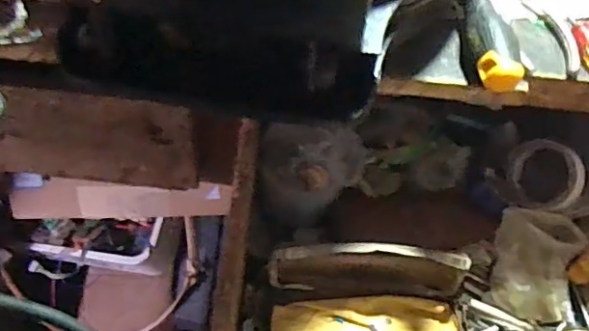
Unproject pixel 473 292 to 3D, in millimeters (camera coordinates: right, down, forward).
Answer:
(152, 109, 486)

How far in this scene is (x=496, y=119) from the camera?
514mm

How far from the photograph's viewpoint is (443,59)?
379mm

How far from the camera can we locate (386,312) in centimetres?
45.8

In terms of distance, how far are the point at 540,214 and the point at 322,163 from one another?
17.8 cm

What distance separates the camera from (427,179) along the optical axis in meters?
0.521

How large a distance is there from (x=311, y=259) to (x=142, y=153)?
18.5cm

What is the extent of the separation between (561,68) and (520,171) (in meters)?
0.147

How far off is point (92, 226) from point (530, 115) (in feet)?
2.151

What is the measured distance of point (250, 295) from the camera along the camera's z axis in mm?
456

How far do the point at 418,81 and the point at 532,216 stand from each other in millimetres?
172

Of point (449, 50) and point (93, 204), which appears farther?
point (93, 204)

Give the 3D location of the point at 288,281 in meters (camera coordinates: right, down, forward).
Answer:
(-0.007, 0.094, 0.447)

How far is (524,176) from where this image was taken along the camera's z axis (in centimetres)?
50.7

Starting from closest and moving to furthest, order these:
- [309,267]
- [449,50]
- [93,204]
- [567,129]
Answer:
[449,50] < [309,267] < [567,129] < [93,204]

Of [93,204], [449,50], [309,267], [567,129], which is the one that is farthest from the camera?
[93,204]

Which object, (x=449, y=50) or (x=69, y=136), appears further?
(x=69, y=136)

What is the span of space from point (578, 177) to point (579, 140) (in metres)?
0.034

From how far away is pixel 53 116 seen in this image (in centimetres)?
45.6

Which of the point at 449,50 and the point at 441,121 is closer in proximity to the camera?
the point at 449,50

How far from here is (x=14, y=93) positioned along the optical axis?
0.432m

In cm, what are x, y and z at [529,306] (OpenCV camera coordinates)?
(19.0, 11.5, 46.6)

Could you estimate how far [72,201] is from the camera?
81.0 cm
